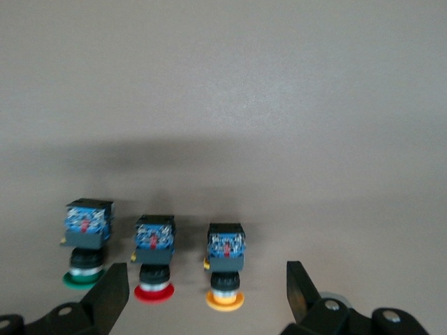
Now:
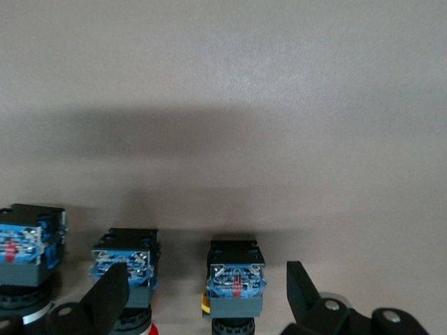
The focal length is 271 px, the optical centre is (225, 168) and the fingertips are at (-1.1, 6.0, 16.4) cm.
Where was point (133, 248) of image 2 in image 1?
[160, 223]
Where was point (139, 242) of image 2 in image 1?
[163, 221]
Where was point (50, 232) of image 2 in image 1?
[107, 214]
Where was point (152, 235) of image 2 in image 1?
[171, 218]
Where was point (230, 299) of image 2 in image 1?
[222, 258]
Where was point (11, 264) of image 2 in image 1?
[84, 234]
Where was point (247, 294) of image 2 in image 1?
[233, 254]
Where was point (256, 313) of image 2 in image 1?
[240, 268]
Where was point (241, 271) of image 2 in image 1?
[229, 239]
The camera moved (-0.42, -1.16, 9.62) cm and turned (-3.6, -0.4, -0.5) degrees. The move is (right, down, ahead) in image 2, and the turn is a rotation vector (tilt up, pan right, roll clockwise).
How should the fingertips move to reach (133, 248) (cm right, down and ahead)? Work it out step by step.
Match in image 1: (160, 223)
Lens distortion: small
Corrected for the turn = (160, 223) rotated by (3.6, 0.4, 0.5) degrees = (162, 205)
Disparity in y = 205 - 248 = -43 px
Pixels from centre = 205 - 168 = 37 px
Depth = (focal length * move down - pixels from centre * move ahead) / disparity = (271 * (-1.16) - 37 * 9.62) / (-43) = (-314.36 - 355.94) / (-43) = -670.3 / (-43) = 15.6 cm
Right of the camera = (x - centre x) * depth / focal length = (133 - 225) * 15.6 / 271 = -5.3 cm
Down from the camera = (y - centre y) * depth / focal length = (248 - 168) * 15.6 / 271 = 4.6 cm
From the fingertips = (right, down, depth) - fingertips = (-5.3, 4.6, 15.6) - (-1.1, 6.0, 16.4) = (-4.2, -1.4, -0.8) cm
Between the fingers? maybe
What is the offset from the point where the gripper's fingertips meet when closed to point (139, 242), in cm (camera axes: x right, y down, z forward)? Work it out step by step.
Match in image 1: (163, 221)
Lens distortion: small
Corrected for the turn = (163, 221) rotated by (3.6, 0.4, 0.5) degrees = (165, 203)
Disparity in y = 203 - 242 = -39 px
Pixels from centre = 203 - 168 = 35 px
Depth = (focal length * move down - pixels from centre * move ahead) / disparity = (271 * (-1.16) - 35 * 9.62) / (-39) = (-314.36 - 336.7) / (-39) = -651.06 / (-39) = 16.7 cm
Right of the camera = (x - centre x) * depth / focal length = (139 - 225) * 16.7 / 271 = -5.3 cm
Down from the camera = (y - centre y) * depth / focal length = (242 - 168) * 16.7 / 271 = 4.6 cm
From the fingertips = (right, down, depth) - fingertips = (-5.3, 4.6, 16.7) - (-1.1, 6.0, 16.4) = (-4.2, -1.4, 0.3) cm
Between the fingers? maybe
